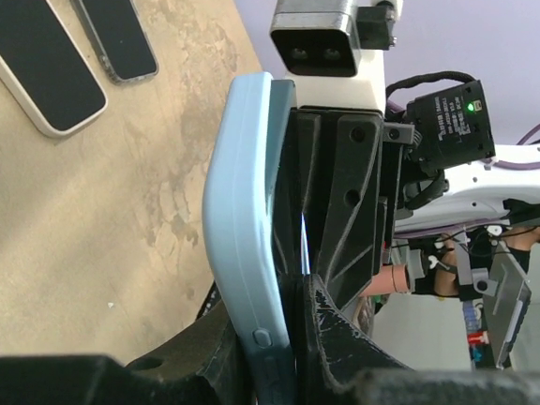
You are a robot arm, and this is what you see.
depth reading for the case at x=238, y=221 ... 7.5 cm
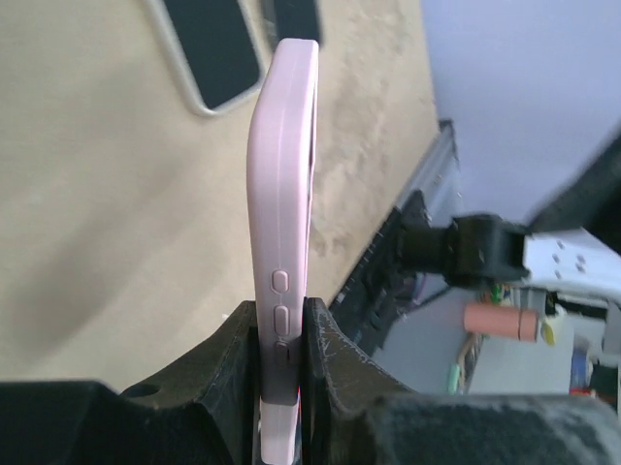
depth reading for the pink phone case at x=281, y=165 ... 8.3 cm
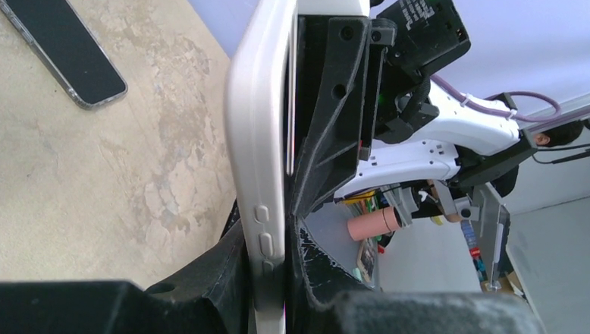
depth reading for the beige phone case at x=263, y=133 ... 6.9 cm
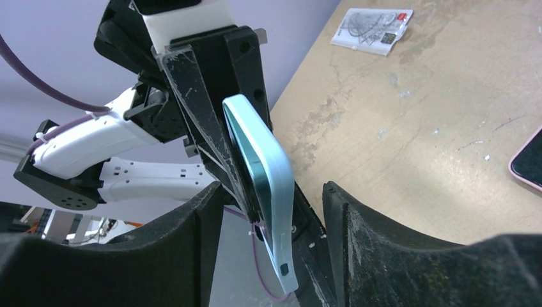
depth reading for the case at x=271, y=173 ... 12.2 cm
